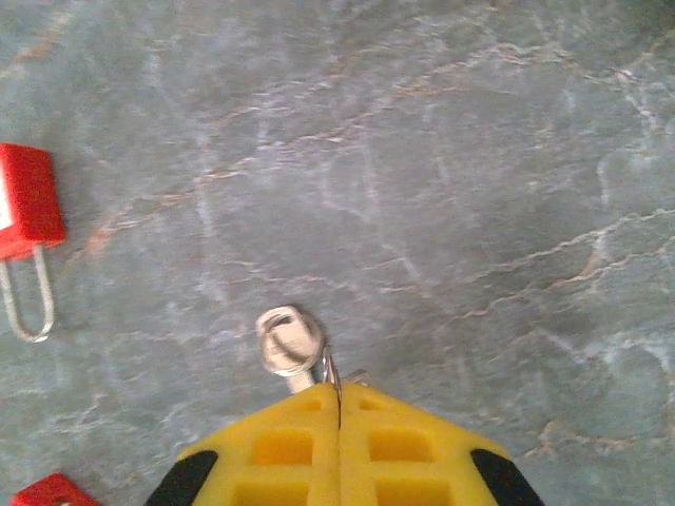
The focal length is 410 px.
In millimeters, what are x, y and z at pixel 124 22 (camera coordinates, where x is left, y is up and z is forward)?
(94, 98, 176)

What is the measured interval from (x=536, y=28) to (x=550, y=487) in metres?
0.134

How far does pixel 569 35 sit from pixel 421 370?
108mm

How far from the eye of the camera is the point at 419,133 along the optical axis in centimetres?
13.1

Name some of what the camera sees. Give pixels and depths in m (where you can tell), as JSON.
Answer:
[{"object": "key ring", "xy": [331, 369]}, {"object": "grey desk", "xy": [474, 158], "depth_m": 0.126}]

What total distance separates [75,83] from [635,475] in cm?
25.8

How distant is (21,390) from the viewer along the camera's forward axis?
8.20 inches

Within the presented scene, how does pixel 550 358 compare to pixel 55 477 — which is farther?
pixel 55 477

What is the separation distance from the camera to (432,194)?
0.428 feet

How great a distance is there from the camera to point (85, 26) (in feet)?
0.607

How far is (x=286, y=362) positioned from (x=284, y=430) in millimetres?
78

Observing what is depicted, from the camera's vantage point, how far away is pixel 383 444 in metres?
0.072

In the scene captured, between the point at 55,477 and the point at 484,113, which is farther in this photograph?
the point at 55,477

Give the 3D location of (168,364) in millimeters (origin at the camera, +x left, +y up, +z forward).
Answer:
(73, -48, 172)

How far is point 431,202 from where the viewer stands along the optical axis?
131 mm

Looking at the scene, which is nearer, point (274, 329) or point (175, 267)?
point (274, 329)

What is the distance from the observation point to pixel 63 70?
0.191m

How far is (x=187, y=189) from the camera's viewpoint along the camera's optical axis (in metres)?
0.166
